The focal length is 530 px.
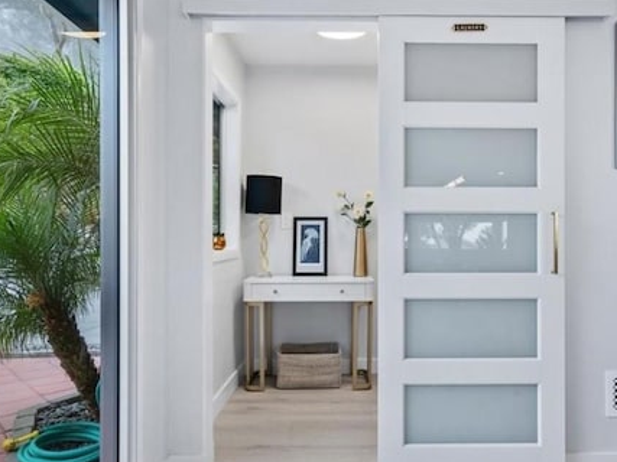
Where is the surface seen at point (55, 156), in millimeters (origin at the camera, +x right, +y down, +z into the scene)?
(-867, -257, 1895)

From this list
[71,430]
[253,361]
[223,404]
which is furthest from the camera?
[253,361]

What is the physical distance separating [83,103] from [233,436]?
73.6 inches

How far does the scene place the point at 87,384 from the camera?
2045 mm

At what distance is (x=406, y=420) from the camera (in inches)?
92.4

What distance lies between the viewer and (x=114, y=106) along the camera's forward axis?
2068 millimetres

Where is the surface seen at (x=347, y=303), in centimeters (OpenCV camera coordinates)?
(31, 57, 408)

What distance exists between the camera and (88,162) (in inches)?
80.2

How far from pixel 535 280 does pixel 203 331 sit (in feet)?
5.00

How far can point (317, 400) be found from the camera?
3445 mm

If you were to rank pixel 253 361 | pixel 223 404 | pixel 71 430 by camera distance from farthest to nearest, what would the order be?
pixel 253 361, pixel 223 404, pixel 71 430

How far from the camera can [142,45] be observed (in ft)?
6.98

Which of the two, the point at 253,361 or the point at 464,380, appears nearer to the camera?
the point at 464,380

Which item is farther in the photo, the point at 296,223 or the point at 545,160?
the point at 296,223

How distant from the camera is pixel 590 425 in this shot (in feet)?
7.61

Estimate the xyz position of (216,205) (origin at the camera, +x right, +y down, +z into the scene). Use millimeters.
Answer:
(-649, -179, 3805)

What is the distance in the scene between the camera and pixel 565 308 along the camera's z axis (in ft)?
7.59

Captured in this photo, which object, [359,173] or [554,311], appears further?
[359,173]

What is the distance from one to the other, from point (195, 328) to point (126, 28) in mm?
1288

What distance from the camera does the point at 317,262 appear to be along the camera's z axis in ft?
13.2

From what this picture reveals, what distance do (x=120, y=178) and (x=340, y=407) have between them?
6.63ft

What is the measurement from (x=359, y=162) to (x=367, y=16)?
5.79 feet

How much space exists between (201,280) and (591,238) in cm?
179
